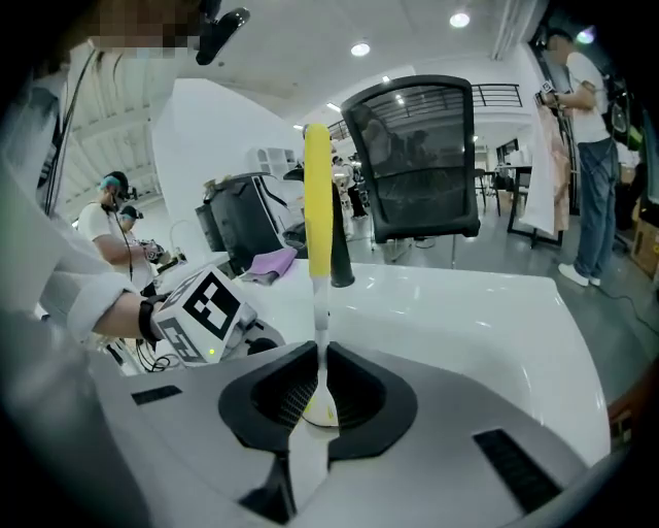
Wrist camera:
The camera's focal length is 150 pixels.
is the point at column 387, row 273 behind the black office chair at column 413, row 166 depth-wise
Nope
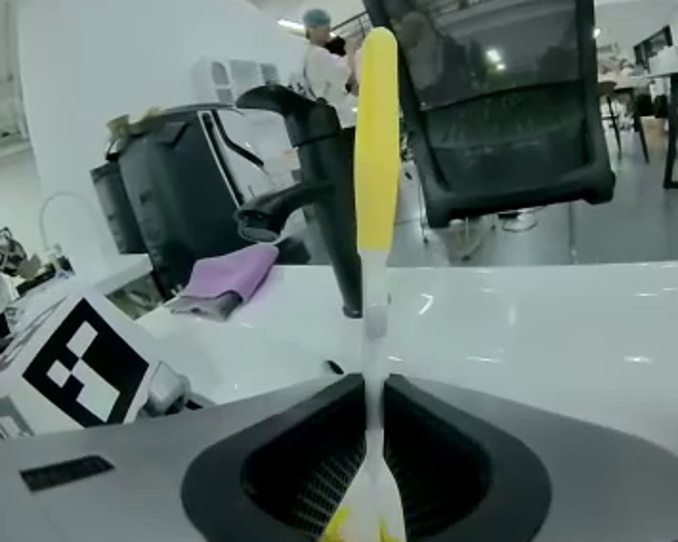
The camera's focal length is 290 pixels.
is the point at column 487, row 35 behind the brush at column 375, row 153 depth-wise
Yep
